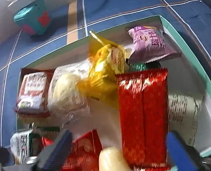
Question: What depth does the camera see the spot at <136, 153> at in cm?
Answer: around 14.5 cm

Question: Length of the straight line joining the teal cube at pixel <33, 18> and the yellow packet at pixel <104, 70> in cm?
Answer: around 26.5 cm

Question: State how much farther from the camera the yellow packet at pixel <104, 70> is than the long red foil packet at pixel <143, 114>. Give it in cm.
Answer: around 2.9 cm

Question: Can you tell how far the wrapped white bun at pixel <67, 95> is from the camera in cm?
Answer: around 17.3 cm

